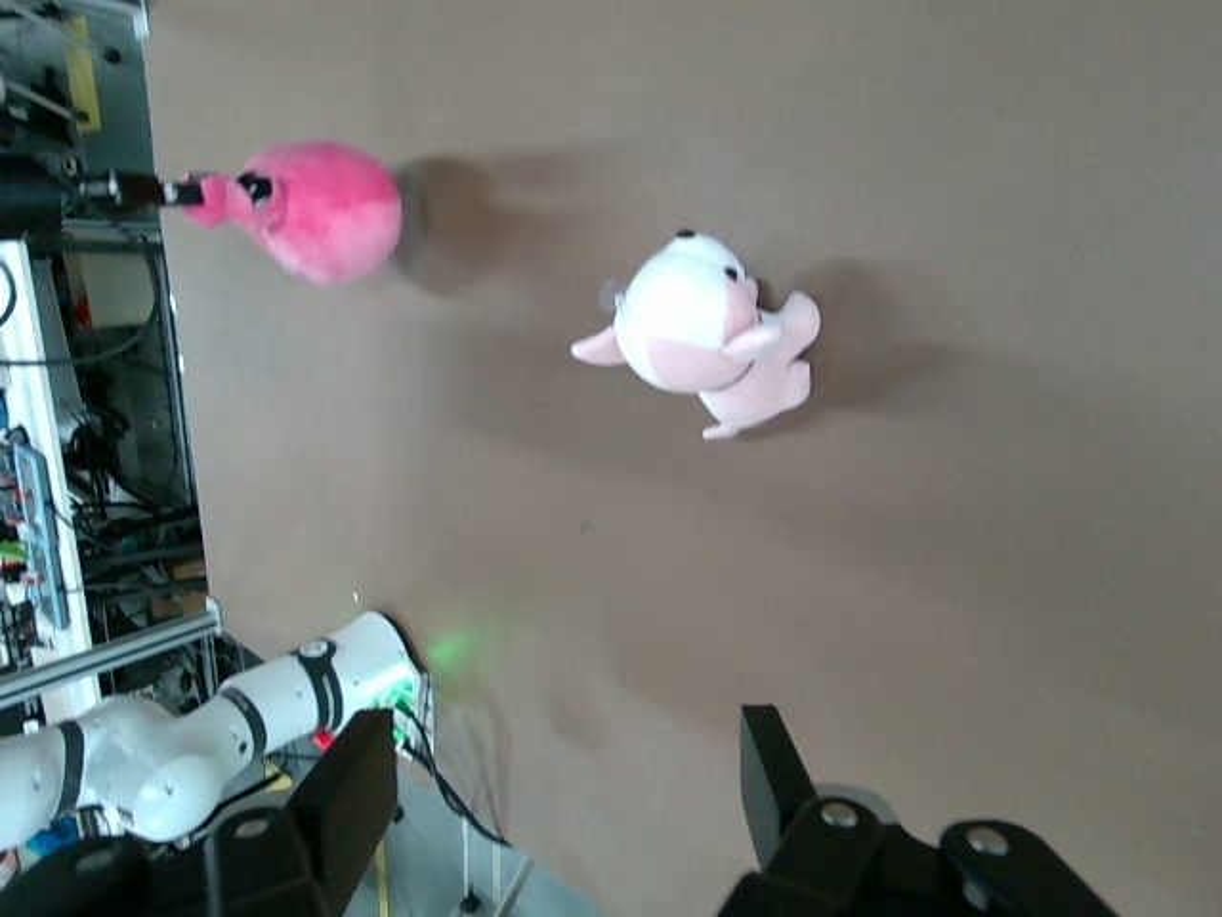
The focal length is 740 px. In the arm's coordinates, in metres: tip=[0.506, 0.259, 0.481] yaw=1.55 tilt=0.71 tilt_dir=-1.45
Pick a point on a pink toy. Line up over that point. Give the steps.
Pink toy: pixel (690, 329)
Going straight down, the gripper lands at: (1031, 430)
Gap right in the image: about -0.186 m
Gap up in the image: about 0.074 m
Image right, in the arm's axes = (cos(yaw), sin(yaw)) = (cos(1.55), sin(1.55)) = (0.021, 1.000)
Image up, in the arm's axes = (-sin(yaw), cos(yaw)) = (-1.000, 0.021)
Move = gap right * image right + gap up * image up = -0.186 * (0.021, 1.000) + 0.074 * (-1.000, 0.021) = (-0.078, -0.184) m
Goal = tip + move = (0.506, 0.259) + (-0.078, -0.184) = (0.428, 0.075) m
Distance to move = sqrt((-0.078)^2 + (-0.184)^2) = 0.200 m
Lined up already (within 0.02 m)? 0.200 >= 0.02, so no
